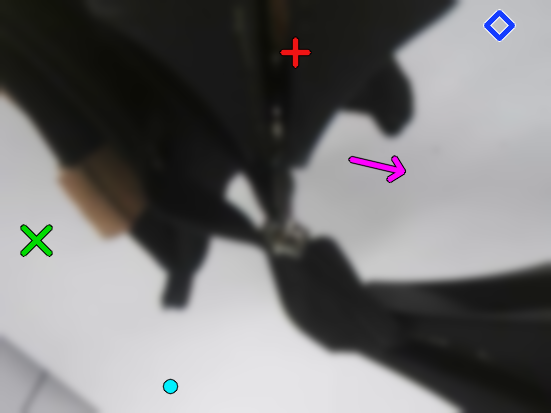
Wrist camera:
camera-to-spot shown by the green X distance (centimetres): 35.9
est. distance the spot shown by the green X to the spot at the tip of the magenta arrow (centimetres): 30.9
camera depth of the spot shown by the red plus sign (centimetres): 6.8
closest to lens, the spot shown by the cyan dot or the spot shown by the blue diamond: spot shown by the blue diamond
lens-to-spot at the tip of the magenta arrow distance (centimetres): 34.1
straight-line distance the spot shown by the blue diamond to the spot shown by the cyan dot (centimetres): 43.4
